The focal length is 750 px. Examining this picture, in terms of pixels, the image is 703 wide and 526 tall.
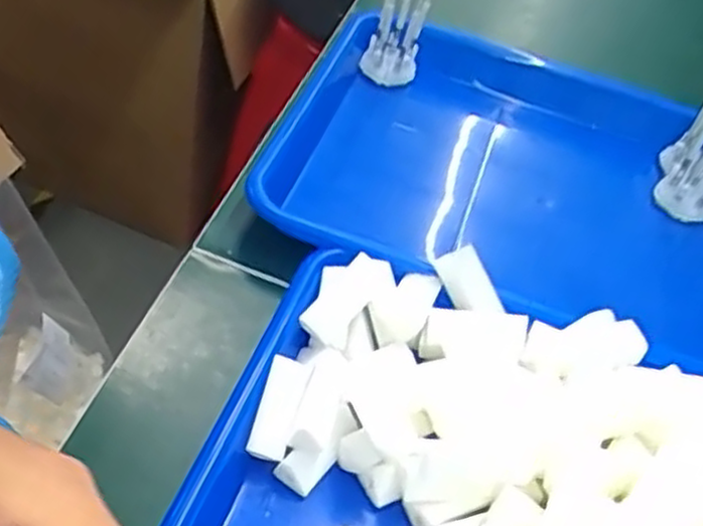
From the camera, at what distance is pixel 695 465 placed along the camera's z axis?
1.047 feet

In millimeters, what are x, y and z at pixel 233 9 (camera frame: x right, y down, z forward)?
(-193, -399, 1244)

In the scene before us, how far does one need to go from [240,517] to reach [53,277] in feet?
2.357

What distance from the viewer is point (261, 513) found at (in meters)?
0.324

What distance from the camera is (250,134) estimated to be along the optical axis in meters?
1.220

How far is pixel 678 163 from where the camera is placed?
21.45 inches

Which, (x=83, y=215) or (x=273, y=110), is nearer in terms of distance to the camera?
(x=273, y=110)

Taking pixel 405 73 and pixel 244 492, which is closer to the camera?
pixel 244 492

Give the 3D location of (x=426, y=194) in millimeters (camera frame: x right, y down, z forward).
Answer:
(45, -41, 492)

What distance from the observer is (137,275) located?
1.388 metres

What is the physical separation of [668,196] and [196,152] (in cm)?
90.5

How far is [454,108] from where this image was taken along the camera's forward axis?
579mm

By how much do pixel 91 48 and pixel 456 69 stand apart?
87.0 cm

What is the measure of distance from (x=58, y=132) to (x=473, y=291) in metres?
1.166

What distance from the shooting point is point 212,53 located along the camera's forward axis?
1.169 meters

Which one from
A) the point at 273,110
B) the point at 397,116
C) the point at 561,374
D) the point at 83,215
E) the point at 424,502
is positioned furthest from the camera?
the point at 83,215

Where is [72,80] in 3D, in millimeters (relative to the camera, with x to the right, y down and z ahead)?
(-486, -315, 1302)

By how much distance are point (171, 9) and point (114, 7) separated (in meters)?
0.119

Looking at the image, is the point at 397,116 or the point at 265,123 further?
the point at 265,123

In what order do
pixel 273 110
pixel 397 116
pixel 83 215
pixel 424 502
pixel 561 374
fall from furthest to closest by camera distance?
pixel 83 215 > pixel 273 110 > pixel 397 116 > pixel 561 374 > pixel 424 502

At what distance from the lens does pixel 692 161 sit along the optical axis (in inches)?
20.77

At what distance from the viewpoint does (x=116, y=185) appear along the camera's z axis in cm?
137.8
